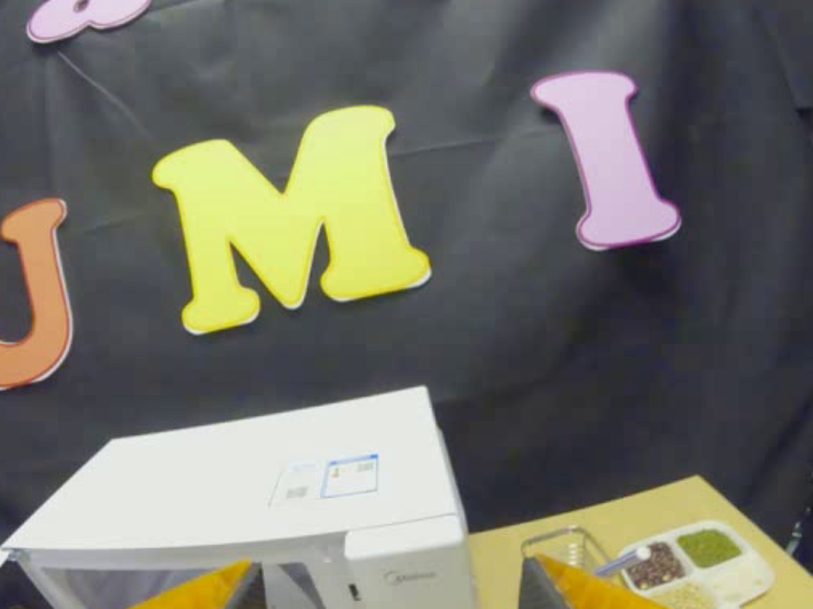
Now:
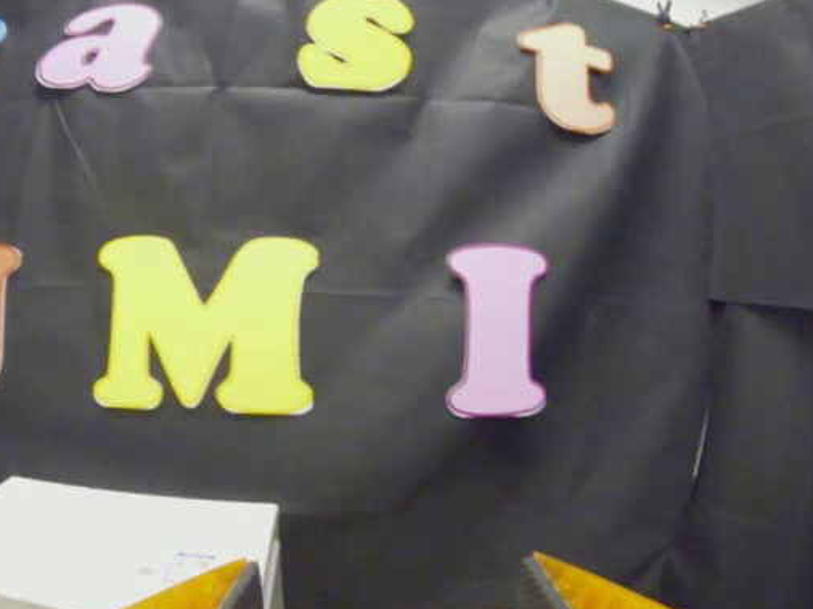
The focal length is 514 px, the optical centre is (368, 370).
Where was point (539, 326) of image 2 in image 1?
[647, 146]
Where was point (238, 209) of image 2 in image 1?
[292, 93]
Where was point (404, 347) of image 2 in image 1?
[514, 190]
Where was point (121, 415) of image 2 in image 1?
[219, 339]
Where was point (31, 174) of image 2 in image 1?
[54, 123]
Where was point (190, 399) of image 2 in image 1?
[293, 298]
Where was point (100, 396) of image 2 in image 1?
[191, 323]
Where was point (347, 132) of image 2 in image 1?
[383, 0]
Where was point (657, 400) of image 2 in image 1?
[781, 220]
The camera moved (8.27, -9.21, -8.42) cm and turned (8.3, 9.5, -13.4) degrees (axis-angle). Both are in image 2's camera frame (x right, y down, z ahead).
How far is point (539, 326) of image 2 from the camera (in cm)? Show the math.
In image 1: (647, 146)
Lens distortion: too large to triangulate
Estimated depth ≈ 79.0 cm
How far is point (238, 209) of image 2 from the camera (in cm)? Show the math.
In image 1: (292, 93)
Lens distortion: too large to triangulate
Estimated depth ≈ 73.7 cm
